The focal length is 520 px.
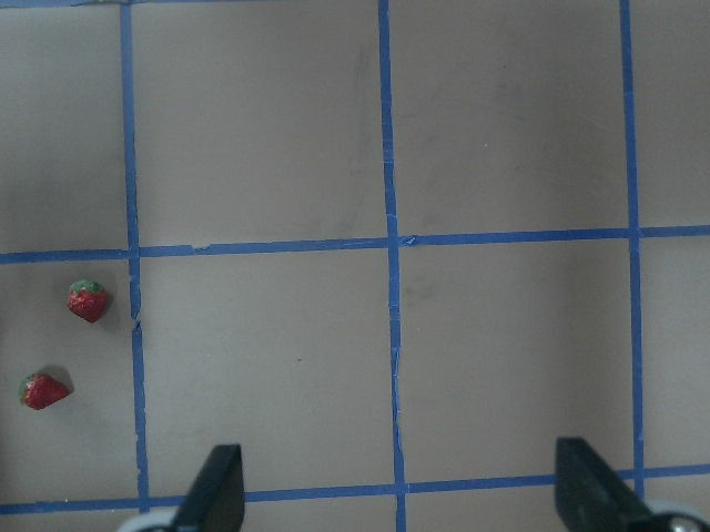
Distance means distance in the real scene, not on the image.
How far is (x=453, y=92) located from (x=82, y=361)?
0.43m

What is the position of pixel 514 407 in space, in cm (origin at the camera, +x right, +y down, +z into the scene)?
(15.3, 13.6, 49.9)

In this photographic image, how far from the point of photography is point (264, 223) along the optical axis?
19.06 inches

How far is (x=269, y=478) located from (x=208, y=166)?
300 millimetres

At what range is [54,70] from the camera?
47.1 centimetres

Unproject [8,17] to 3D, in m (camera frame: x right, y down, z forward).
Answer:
(-0.319, -0.229, 0.468)

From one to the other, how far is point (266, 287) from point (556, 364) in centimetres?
28.8

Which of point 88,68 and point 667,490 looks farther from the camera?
point 667,490

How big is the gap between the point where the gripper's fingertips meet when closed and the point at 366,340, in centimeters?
33.1

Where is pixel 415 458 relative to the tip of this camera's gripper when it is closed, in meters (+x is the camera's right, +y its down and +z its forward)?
(0.045, 0.127, 0.336)

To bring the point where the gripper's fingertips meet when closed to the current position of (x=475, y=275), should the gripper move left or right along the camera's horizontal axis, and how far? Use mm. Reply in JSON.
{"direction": "right", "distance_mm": 102}

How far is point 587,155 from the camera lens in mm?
495

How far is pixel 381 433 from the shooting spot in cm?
49.5

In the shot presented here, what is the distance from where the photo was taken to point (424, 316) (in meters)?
0.49

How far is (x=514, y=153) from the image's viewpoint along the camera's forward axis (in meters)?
0.49

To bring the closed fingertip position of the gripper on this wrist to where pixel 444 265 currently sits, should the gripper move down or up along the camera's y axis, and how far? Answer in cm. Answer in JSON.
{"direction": "up", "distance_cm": 6.0}

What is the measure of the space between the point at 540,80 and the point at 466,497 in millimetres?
408

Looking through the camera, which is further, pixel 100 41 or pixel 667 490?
pixel 667 490

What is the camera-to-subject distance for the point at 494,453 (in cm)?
50.0

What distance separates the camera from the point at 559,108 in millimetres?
492

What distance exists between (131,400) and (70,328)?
0.09 meters

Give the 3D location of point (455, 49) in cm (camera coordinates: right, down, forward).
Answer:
(9.3, -20.6, 48.6)

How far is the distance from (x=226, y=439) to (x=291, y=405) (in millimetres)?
69

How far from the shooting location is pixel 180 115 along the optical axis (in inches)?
18.80
